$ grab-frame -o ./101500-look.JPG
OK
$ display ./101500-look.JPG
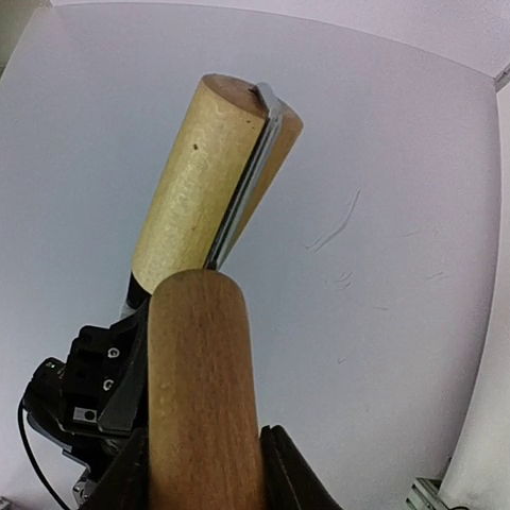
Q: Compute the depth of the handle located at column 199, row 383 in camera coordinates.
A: 88 mm
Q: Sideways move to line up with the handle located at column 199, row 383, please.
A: left: 6 mm
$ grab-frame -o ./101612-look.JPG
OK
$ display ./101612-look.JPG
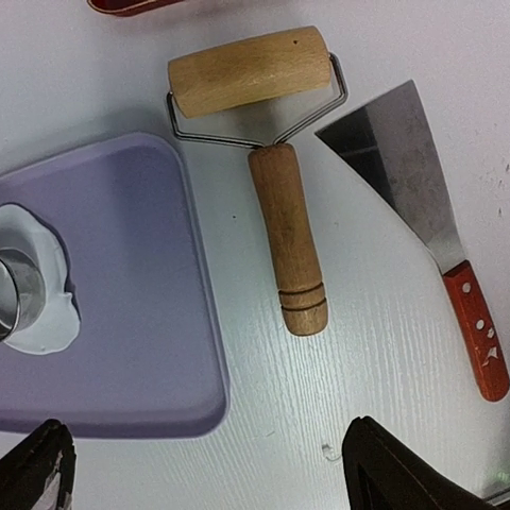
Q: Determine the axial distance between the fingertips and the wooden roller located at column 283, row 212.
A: 131 mm
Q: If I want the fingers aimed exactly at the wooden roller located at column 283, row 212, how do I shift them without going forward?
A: right: 38 mm, then up: 19 mm
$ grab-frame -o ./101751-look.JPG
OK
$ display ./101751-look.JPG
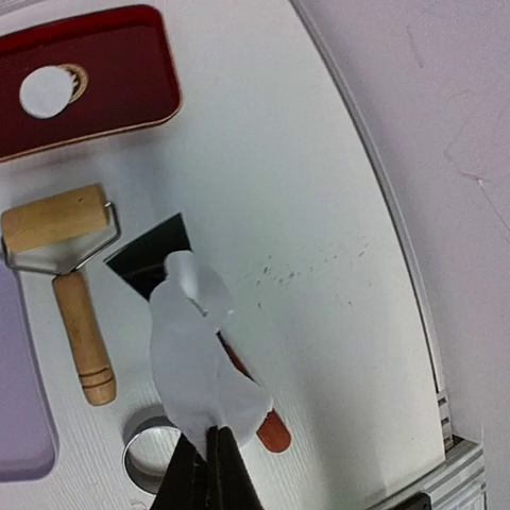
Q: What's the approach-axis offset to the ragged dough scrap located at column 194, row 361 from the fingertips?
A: 24 mm
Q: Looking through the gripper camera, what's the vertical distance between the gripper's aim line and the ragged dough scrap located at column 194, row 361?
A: up: 8 mm
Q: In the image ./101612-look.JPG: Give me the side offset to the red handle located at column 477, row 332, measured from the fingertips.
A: right: 181 mm
